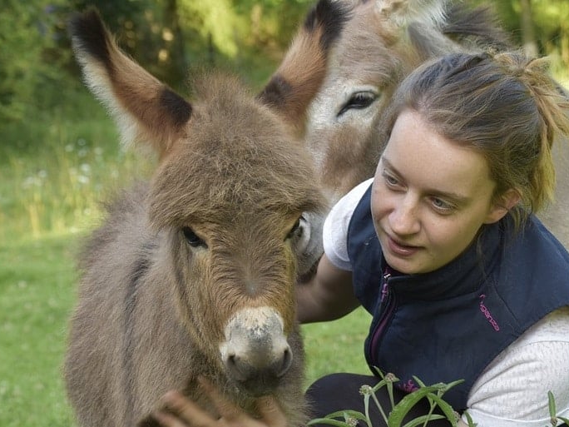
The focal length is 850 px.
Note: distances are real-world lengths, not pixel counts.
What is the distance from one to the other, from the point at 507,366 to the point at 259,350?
0.84 meters

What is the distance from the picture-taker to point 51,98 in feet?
66.2

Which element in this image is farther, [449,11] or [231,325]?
[449,11]

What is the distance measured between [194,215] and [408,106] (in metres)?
0.78

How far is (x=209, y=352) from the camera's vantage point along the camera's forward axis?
9.26ft

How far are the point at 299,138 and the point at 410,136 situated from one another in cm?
55

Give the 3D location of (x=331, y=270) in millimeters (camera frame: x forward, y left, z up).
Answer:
(3461, -192, -235)

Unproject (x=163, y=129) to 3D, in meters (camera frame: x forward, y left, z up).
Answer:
(2.83, 0.40, 0.28)

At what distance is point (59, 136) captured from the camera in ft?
56.9

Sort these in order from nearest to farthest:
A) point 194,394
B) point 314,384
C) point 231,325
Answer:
point 231,325 → point 194,394 → point 314,384

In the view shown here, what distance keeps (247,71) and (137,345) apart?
4.79ft

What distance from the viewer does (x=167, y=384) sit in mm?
2936

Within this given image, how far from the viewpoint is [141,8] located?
20.2 metres

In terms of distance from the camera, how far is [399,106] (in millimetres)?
2801

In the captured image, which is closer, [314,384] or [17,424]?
[314,384]

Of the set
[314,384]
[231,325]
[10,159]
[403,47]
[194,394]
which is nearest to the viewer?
[231,325]

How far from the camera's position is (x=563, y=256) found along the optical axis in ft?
9.49

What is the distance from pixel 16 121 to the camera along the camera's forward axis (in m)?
17.4

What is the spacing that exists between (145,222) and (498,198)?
1304mm

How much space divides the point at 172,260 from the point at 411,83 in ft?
3.31

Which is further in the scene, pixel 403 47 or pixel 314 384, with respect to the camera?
pixel 403 47

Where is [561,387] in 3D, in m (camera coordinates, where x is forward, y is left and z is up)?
(2.58, -0.85, -0.53)

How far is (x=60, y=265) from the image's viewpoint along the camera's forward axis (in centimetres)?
953
